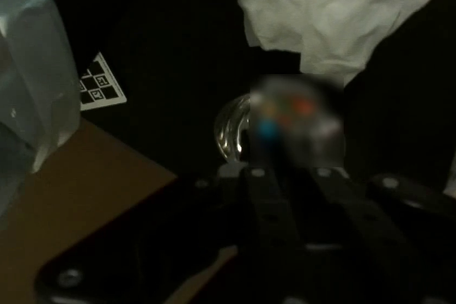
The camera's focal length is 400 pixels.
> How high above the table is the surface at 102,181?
7.5 cm
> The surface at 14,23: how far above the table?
21.2 cm
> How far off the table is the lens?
30.6 cm
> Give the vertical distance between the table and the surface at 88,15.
12.7 cm
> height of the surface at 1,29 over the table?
21.8 cm
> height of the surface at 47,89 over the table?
20.9 cm
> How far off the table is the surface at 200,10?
0.0 cm
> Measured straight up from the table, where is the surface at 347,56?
1.9 cm
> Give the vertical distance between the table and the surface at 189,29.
0.0 cm
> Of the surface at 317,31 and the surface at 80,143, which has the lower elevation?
the surface at 317,31
